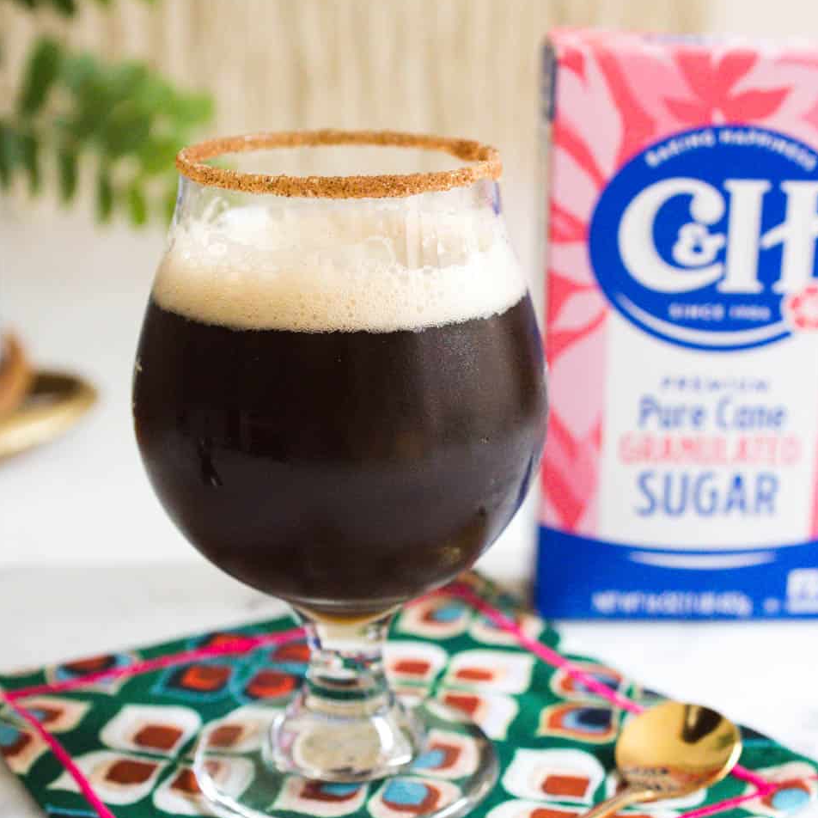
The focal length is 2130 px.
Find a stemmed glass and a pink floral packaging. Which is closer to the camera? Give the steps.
Stemmed glass: pixel (344, 442), depth ≈ 46.7 cm
Pink floral packaging: pixel (710, 322), depth ≈ 58.9 cm
Compare the depths: 46.7 < 58.9
Answer: stemmed glass
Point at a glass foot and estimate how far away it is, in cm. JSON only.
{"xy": [351, 797], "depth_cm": 50.0}
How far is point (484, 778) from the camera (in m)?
0.507
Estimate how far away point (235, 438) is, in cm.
47.1
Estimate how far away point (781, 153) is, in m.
0.576
